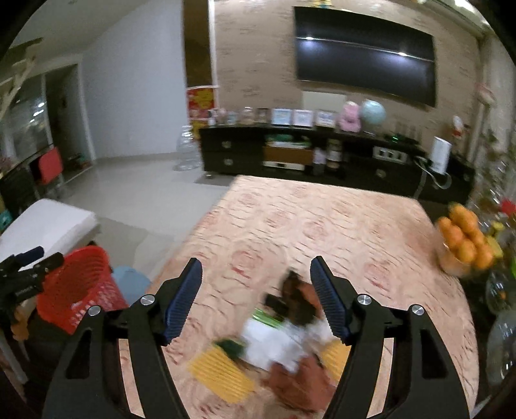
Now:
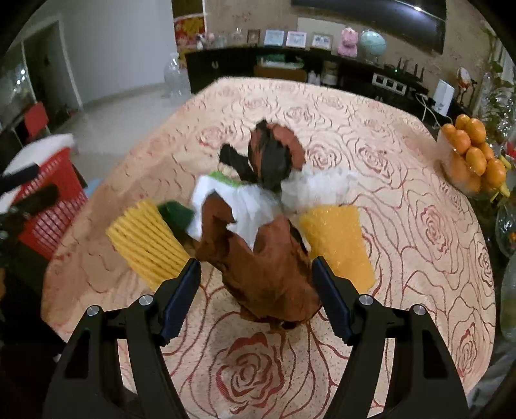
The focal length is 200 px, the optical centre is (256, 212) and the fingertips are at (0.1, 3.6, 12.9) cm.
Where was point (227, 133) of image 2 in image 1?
[257, 260]
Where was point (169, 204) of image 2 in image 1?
[227, 341]
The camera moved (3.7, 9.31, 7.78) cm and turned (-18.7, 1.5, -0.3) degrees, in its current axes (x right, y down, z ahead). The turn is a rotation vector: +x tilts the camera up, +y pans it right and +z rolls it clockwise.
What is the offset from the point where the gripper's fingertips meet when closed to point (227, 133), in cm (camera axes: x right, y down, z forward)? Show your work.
In image 1: (257, 260)
Lens distortion: too large to triangulate
Estimated depth: about 30.3 cm
Right of the camera: about -4.6 cm
Down from the camera: about -12.7 cm
From the fingertips = (right, down, depth) - fingertips = (-4.6, -12.7, 30.3) - (0.1, 3.6, 12.9) = (-4.7, -16.3, 17.4) cm
Between the fingers? no
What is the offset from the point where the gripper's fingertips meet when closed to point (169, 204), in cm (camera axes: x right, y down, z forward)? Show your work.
In image 1: (227, 341)
Lens distortion: too large to triangulate
Estimated depth: about 16.8 cm
Right of the camera: about -7.8 cm
Down from the camera: about -0.8 cm
From the fingertips = (right, down, depth) - fingertips = (-7.8, -0.8, 16.8) - (0.1, 3.6, 12.9) = (-7.9, -4.4, 3.9) cm
Between the fingers? no
